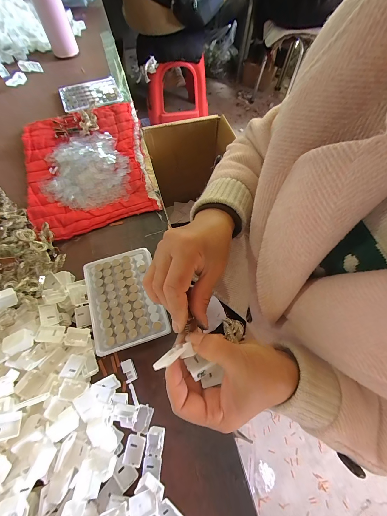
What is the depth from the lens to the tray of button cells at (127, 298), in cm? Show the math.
Edges: (109, 257), (134, 346)
True size parallel to the image plane ≈ 13.0 cm
Apparent size = √((134 - 109)² + (346 - 257)²) = 92 px
Focal length ≈ 220 px
Depth = focal length × true size / apparent size = 220 × 13.0 / 92 = 31.1 cm
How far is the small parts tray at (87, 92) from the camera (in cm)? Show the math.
Edges: (61, 102), (118, 88)
True size parallel to the image plane ≈ 13.8 cm
Apparent size = √((118 - 61)² + (102 - 88)²) = 59 px
Depth = focal length × true size / apparent size = 220 × 13.8 / 59 = 51.5 cm
